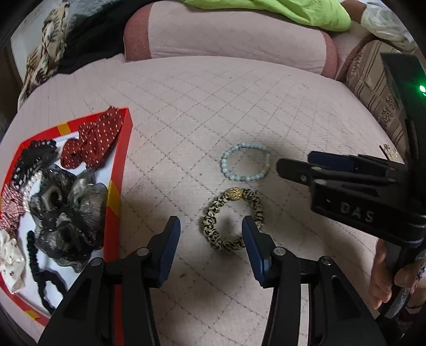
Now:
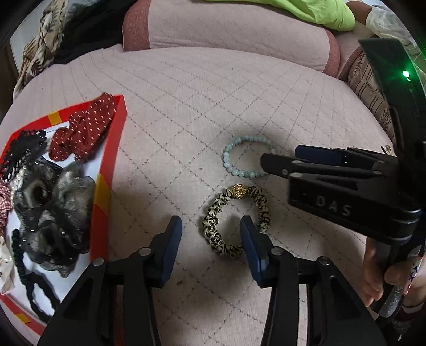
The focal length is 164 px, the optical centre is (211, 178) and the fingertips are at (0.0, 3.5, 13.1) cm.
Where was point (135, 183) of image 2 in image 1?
[143, 188]
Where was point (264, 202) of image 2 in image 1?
[258, 203]
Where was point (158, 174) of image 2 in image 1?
[163, 180]
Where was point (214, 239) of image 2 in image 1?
[213, 237]
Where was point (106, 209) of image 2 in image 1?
[117, 212]
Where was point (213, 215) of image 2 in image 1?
[212, 215]
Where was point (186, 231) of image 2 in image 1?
[188, 230]
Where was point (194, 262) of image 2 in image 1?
[194, 257]
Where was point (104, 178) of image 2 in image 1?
[115, 184]
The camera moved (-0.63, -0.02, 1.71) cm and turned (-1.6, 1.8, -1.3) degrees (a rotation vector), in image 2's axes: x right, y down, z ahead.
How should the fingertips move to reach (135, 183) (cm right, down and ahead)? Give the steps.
In image 1: (143, 188)
Lens distortion: small
Corrected for the turn = (143, 188) rotated by (1.6, -1.8, 1.3) degrees = (137, 182)
Disparity in x = 137 − 135 = 2 px, too small to triangulate
Depth ≈ 13.8 cm
Right of the camera ≈ -6.9 cm
Down from the camera ≈ 0.5 cm
Offset = (right, down, depth) − fingertips = (-6.9, 0.5, 13.8) − (0.0, 3.5, 13.1) = (-6.9, -3.0, 0.7) cm
Is that point where the fingertips would close? no
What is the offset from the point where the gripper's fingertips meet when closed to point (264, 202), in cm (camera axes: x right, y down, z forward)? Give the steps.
In image 1: (258, 203)
Lens distortion: small
Corrected for the turn = (258, 203) rotated by (1.6, -1.8, 1.3) degrees = (252, 199)
Disparity in x = 252 − 264 = -12 px
Pixels from centre = 252 − 211 = 41 px
Depth = (focal length × move right − pixels from centre × move ahead) / disparity = (164 × (-0.63) − 41 × 1.71) / (-12) = (-103.32 − 70.11) / (-12) = -173.43 / (-12) = 14.5 cm
Right of the camera ≈ 4.8 cm
Down from the camera ≈ 2.3 cm
Offset = (right, down, depth) − fingertips = (4.8, 2.3, 14.5) − (0.0, 3.5, 13.1) = (4.8, -1.2, 1.4) cm
Is that point where the fingertips would close? no
